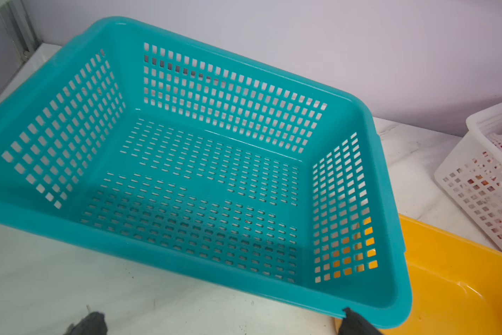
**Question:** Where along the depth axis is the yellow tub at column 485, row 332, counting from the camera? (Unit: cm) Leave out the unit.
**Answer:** 29.4

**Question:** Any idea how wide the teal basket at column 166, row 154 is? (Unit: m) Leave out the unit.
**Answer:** 0.356

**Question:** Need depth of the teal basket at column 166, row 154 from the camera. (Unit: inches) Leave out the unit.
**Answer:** 13.0

